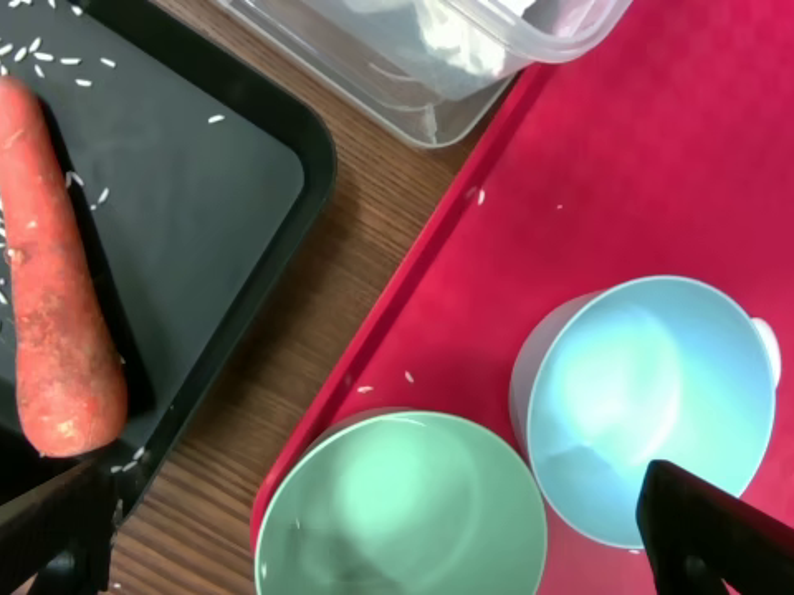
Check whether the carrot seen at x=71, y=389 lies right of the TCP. No
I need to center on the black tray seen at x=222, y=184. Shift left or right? Left
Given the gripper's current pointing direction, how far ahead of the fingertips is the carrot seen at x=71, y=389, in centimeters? 9.3 centimeters
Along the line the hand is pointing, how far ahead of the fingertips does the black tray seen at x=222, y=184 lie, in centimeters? 16.3 centimeters
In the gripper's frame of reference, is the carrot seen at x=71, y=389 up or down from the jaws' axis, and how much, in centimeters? Down by 4.6 centimeters
